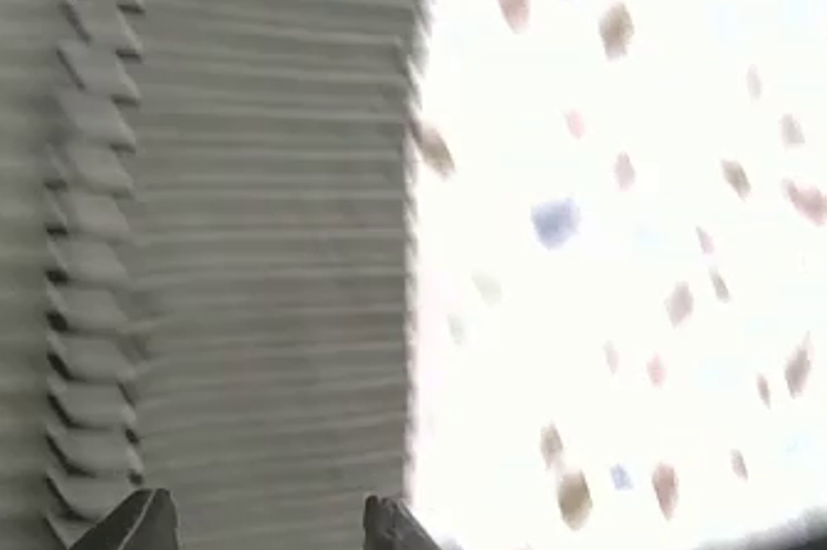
For alignment with the cloth near x=751, y=166, the direction of travel is right.
Measured along the approach axis, the fingertips are short of the cloth near x=751, y=166 by 7.2 inches.
